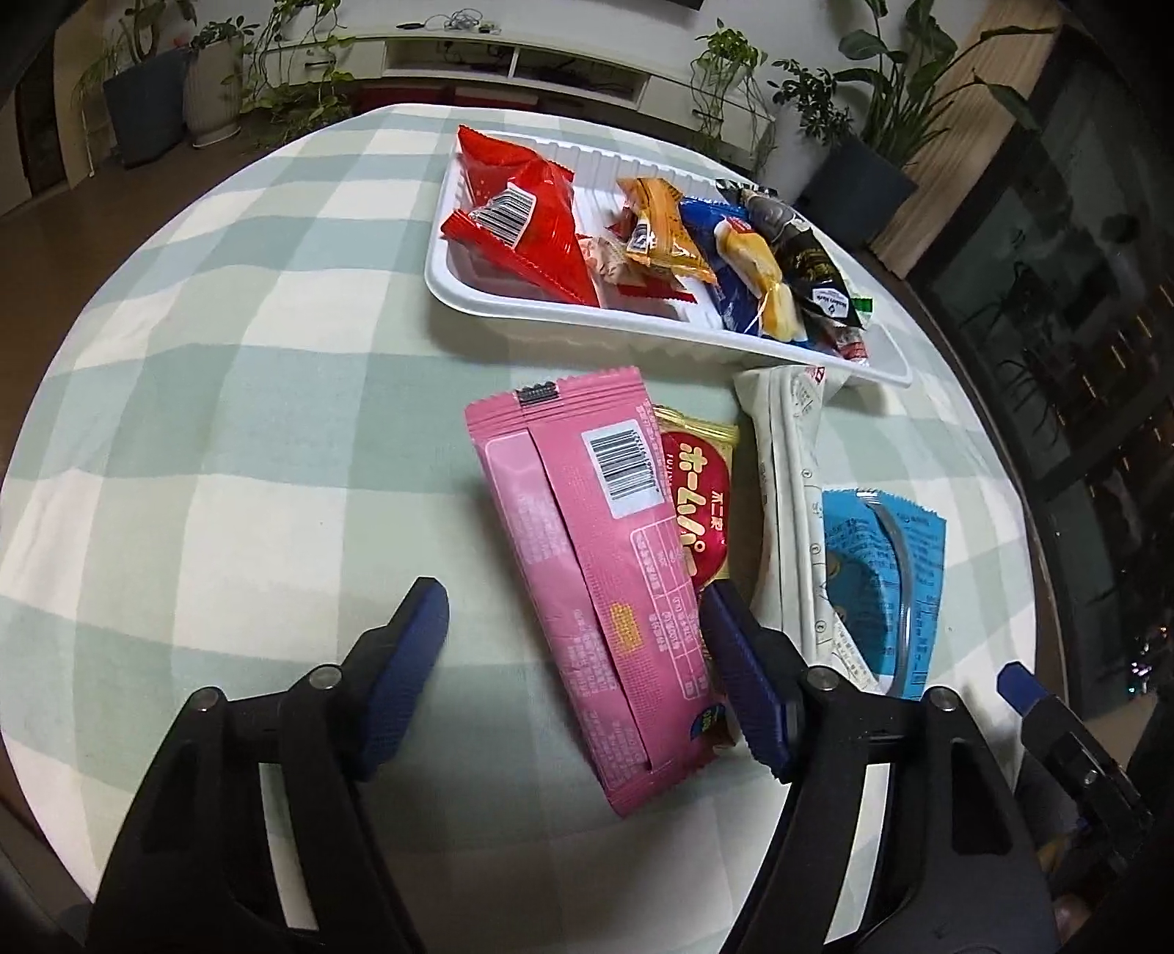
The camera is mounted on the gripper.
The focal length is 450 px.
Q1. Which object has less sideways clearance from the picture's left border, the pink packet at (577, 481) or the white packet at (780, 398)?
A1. the pink packet

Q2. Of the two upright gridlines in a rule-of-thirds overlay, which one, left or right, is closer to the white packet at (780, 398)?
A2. right

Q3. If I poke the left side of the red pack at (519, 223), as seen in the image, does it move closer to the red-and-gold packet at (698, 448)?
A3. yes

